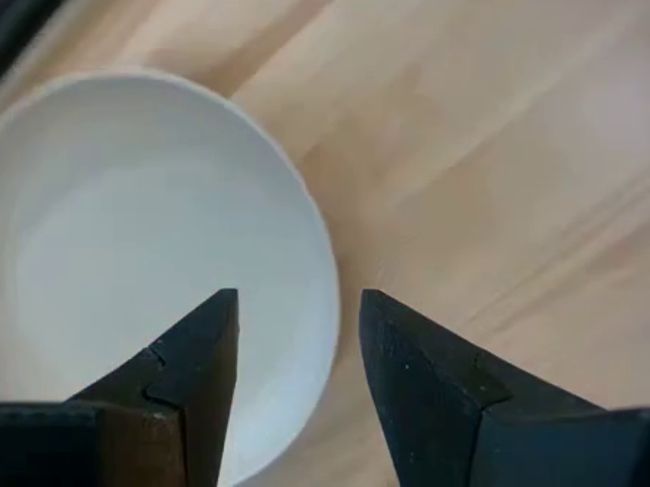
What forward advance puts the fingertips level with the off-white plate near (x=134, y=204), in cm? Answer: 13.6cm.
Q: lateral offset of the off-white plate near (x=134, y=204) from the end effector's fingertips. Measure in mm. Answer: Best guess: 76mm left.
